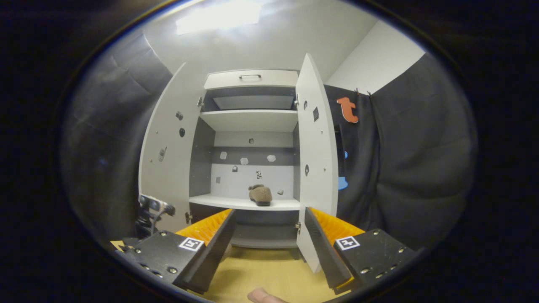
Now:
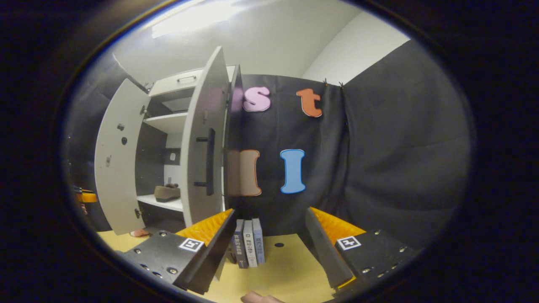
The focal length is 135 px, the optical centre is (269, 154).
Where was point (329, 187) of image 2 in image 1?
[366, 185]
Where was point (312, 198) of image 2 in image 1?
[353, 194]
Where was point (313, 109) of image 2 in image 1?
[351, 116]
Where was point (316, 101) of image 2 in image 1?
[352, 108]
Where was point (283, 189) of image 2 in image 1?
hidden
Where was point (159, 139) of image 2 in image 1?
[211, 136]
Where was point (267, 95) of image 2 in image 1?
hidden
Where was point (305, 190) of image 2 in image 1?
[347, 187]
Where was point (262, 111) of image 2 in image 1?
hidden
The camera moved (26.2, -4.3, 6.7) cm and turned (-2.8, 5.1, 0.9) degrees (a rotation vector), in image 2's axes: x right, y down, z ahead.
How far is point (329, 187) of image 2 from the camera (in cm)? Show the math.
In image 1: (366, 185)
Lens distortion: too large to triangulate
Depth ~ 83.2 cm
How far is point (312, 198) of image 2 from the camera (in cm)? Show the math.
In image 1: (353, 194)
Lens distortion: too large to triangulate
Depth ~ 82.3 cm
